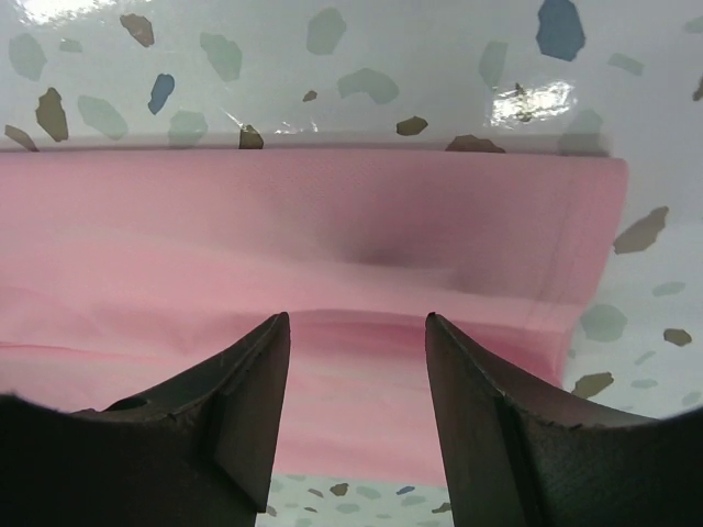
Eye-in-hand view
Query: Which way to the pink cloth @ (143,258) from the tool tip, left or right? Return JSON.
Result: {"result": "left"}
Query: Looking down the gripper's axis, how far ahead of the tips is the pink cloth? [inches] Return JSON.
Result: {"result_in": 2}
